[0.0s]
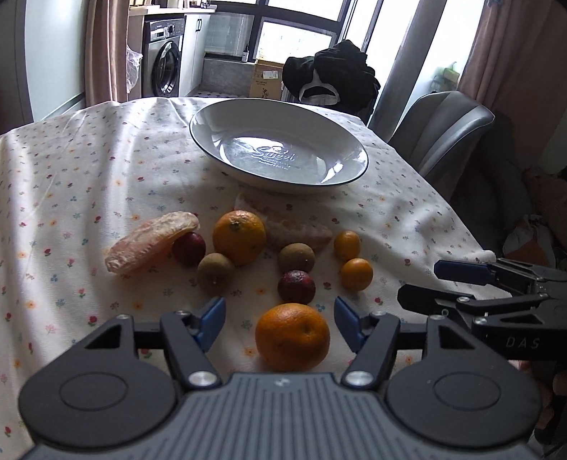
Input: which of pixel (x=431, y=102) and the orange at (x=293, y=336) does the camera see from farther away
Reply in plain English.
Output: The farther one is pixel (x=431, y=102).
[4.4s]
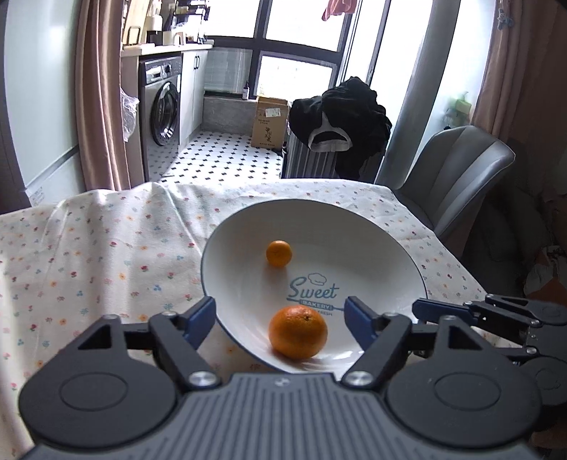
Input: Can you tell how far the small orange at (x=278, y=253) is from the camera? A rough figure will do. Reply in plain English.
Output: It's roughly 25 cm from the lens.
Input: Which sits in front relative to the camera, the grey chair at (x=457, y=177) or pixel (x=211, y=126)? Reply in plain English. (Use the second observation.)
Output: The grey chair at (x=457, y=177) is in front.
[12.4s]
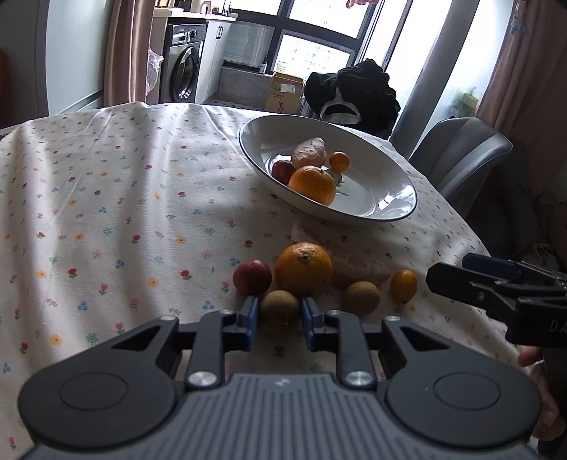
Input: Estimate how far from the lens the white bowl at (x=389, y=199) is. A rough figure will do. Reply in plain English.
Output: Close to 29 cm.
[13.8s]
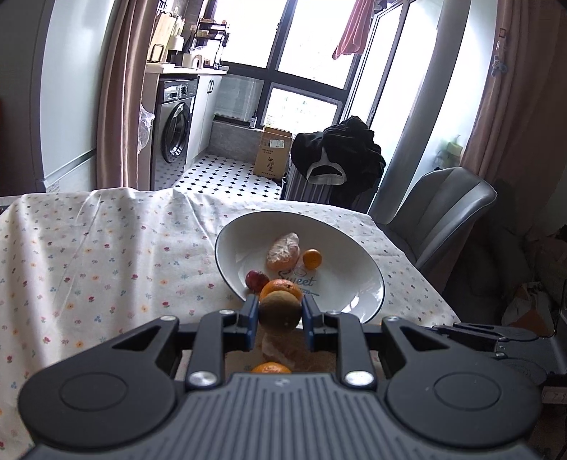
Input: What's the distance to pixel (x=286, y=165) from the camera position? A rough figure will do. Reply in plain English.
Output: Roughly 241 cm.
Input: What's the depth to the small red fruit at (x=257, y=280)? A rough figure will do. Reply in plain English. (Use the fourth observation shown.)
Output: It's about 27 cm away.
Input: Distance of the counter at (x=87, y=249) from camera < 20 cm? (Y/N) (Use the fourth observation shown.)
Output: N
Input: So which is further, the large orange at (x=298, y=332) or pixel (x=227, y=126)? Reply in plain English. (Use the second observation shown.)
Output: pixel (x=227, y=126)
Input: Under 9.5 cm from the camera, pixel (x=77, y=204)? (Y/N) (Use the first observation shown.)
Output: N
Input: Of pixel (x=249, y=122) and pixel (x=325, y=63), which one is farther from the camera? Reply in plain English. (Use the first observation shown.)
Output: Pixel (x=325, y=63) is more distant.
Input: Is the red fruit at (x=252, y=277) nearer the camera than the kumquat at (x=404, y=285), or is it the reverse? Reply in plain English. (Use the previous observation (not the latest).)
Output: I'd say the red fruit.
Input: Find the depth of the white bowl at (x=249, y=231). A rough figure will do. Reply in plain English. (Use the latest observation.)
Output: About 34 cm from the camera.
